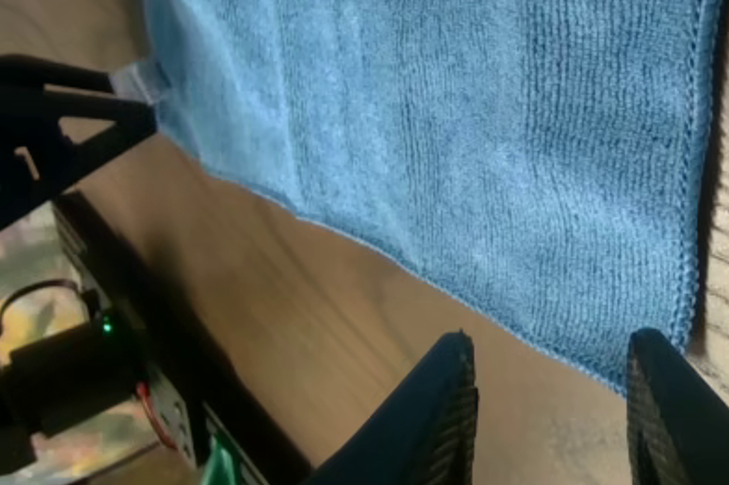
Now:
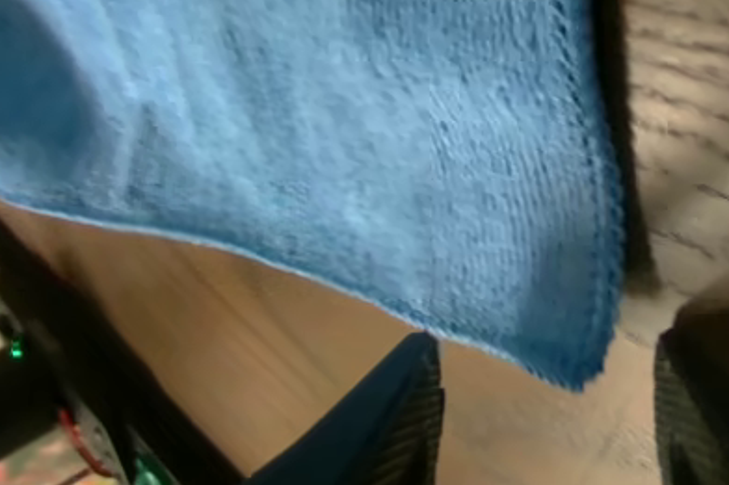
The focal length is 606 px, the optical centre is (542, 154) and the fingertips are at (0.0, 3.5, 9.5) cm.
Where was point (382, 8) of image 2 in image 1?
[552, 136]
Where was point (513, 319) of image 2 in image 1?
[604, 353]
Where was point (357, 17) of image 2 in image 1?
[532, 137]
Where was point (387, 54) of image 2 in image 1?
[549, 166]
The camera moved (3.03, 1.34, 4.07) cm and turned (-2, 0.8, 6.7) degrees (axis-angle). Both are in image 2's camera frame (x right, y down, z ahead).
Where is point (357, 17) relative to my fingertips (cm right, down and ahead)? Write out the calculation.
Same point in image 1: (532, 137)
Lens distortion: small
Without the rotation = (532, 137) rotated by (2, -0.8, -6.7) degrees = (520, 118)
Shift in x = 520 - 357 = 163 px
Pixels from centre = 520 - 542 = -22 px
Depth = (focal length × move right - pixels from centre × move ahead) / shift = (606 × 3.03 - (-22) × 4.07) / 163 = (1836.18 - (-89.54)) / 163 = 1925.72 / 163 = 11.8 cm
Right of the camera = (x - centre x) × depth / focal length = (357 - 542) × 11.8 / 606 = -3.6 cm
Down from the camera = (y - centre y) × depth / focal length = (17 - 154) × 11.8 / 606 = -2.7 cm
From the fingertips = (right, down, depth) - fingertips = (-3.6, -2.7, 11.8) - (0.0, 3.5, 9.5) = (-3.6, -6.2, 2.3) cm
Between the fingers? no
